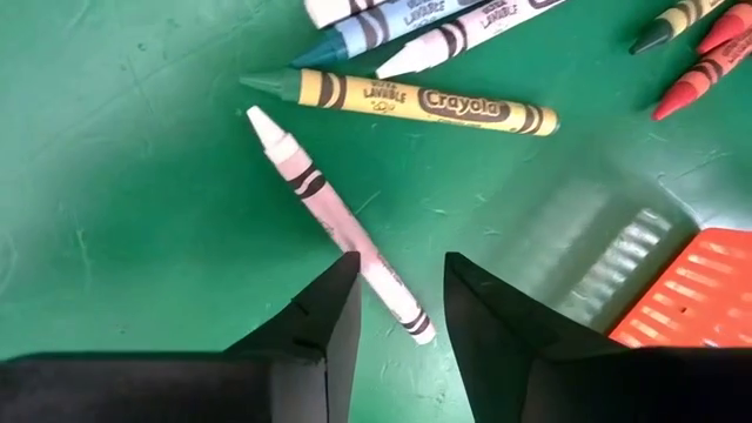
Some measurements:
Q1. If the hand sits mid-frame, which side of it, left or right, has less room to spare because of the red crayon near (719, 62)? Format: JSON
A1. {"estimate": "right"}

Q2. If the photo were rotated 180 degrees, which side of the white crayon near (286, 153) would the red crayon near (719, 62) be on, left or right? Format: JSON
A2. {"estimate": "left"}

